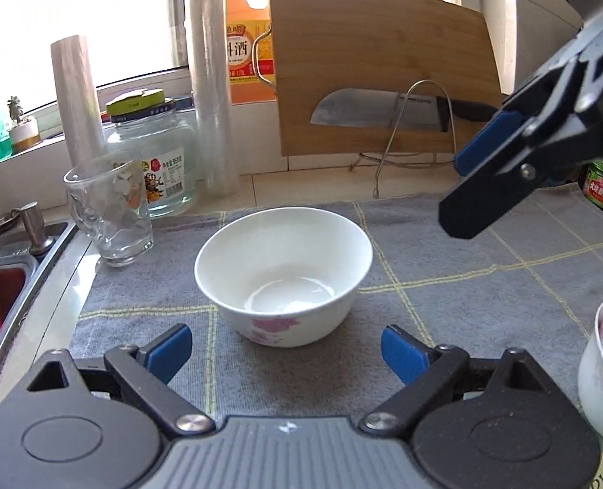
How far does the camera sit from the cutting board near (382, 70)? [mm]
362

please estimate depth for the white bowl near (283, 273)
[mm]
252

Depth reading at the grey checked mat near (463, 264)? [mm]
274

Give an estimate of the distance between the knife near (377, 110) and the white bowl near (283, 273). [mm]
244

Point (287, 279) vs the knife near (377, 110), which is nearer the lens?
point (287, 279)

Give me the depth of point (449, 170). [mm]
482

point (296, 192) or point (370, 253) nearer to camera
point (370, 253)

